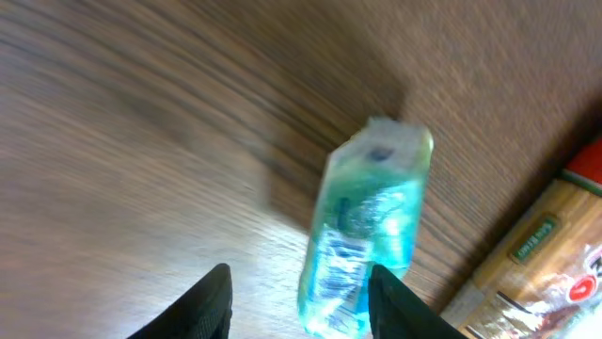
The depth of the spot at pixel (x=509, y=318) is 17.6 centimeters.
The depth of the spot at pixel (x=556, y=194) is 16.8 centimeters.
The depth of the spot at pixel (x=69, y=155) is 10.0 centimeters.
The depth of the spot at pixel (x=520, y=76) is 14.2 centimeters.
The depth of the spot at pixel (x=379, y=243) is 9.9 centimeters.
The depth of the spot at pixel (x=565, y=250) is 16.1 centimeters.
